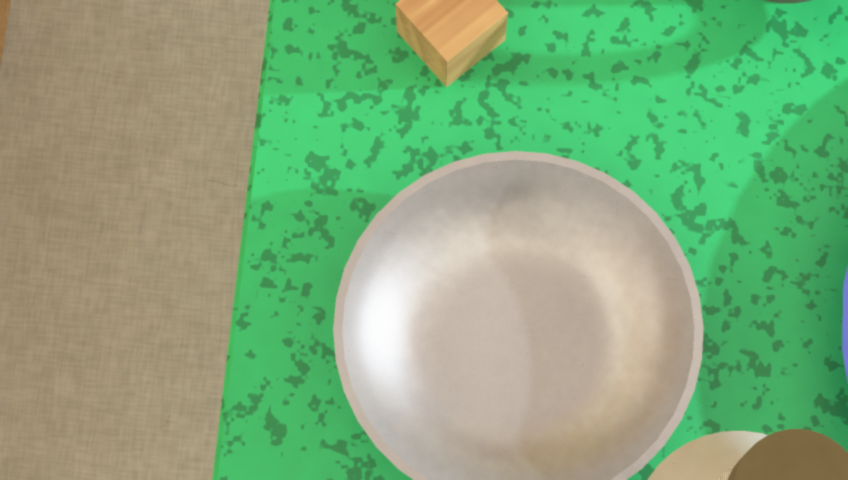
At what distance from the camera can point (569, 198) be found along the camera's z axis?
0.730m

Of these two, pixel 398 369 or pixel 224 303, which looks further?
pixel 224 303

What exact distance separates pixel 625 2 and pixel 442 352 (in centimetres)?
14.5

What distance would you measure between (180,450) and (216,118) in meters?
0.263

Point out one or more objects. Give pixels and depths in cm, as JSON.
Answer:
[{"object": "bowl", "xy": [518, 324], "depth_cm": 73.0}]

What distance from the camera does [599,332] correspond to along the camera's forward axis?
2.392 ft

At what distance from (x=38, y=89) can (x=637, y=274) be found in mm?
1029

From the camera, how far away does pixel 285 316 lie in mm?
735

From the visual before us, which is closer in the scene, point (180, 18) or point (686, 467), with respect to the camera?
point (686, 467)

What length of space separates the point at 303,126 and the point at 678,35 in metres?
0.138

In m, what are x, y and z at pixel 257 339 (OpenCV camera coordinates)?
(-0.057, 0.034, 0.733)

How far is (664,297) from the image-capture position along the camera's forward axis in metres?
0.720

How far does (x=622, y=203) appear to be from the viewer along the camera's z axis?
2.368ft

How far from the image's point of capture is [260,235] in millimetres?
742

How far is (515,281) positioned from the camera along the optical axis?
0.734 meters

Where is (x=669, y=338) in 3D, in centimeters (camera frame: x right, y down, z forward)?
(8.3, 3.3, 71.7)

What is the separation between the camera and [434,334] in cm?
72.9

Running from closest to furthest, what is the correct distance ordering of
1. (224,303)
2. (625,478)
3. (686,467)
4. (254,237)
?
(686,467), (625,478), (254,237), (224,303)
